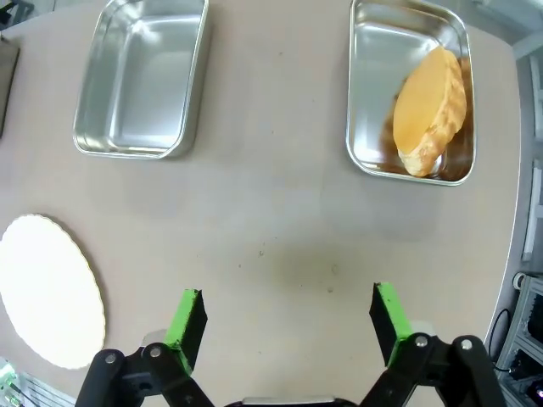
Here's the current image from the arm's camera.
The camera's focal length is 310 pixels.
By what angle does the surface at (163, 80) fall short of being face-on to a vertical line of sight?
1 degree.
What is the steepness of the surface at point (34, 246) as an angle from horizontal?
4 degrees.
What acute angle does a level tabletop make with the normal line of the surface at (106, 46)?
9 degrees.
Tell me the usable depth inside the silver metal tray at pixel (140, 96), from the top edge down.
5.4 centimetres.
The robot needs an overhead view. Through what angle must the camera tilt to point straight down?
5 degrees.
